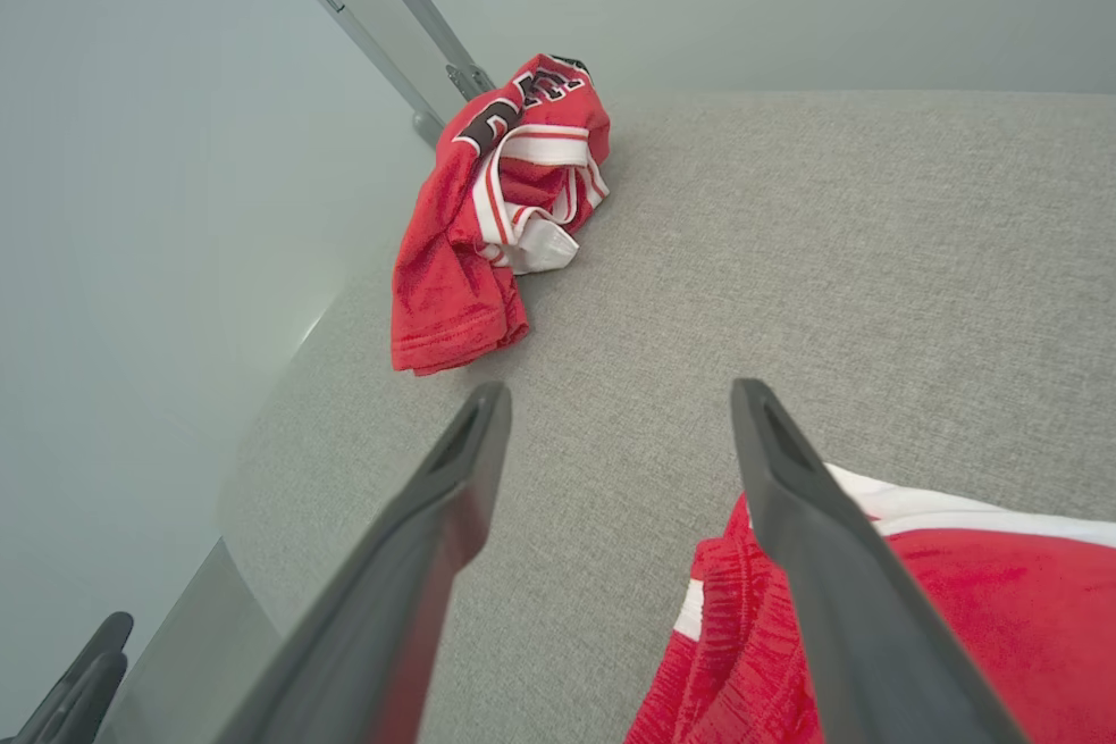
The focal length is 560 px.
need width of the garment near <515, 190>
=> About 8.9 centimetres
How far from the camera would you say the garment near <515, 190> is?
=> About 30.7 centimetres
